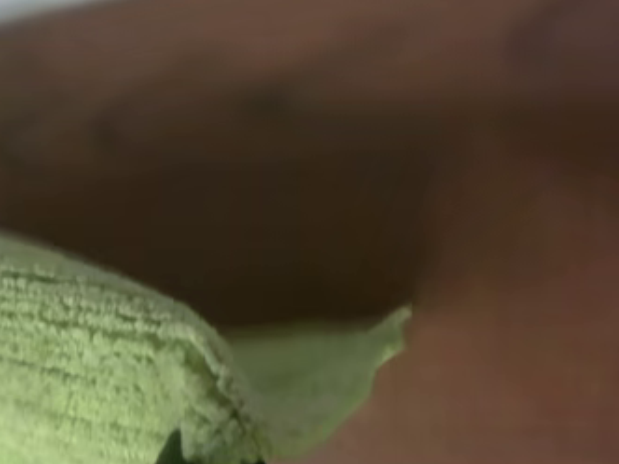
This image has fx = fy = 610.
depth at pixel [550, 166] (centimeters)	29.4
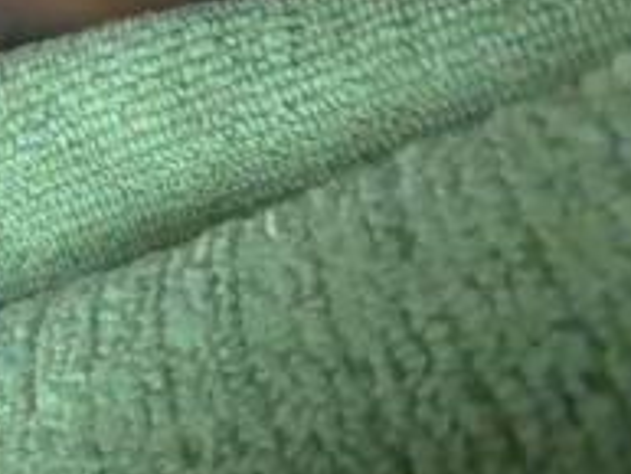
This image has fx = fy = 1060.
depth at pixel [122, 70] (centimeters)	12.2
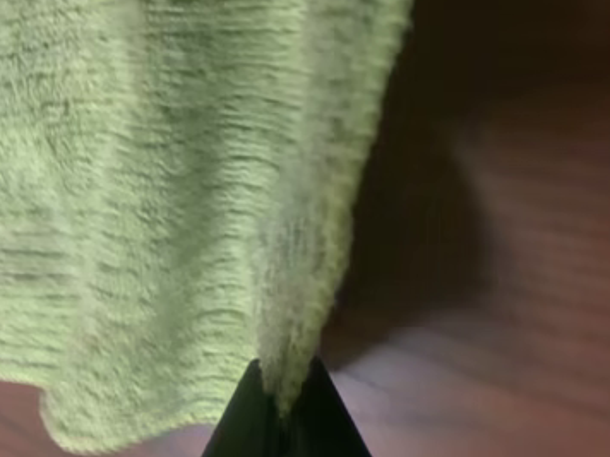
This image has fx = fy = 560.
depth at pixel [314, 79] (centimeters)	11.7
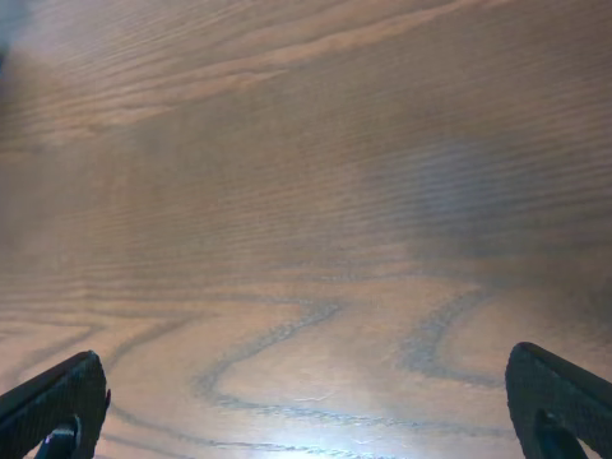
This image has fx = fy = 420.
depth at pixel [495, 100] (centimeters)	24.9
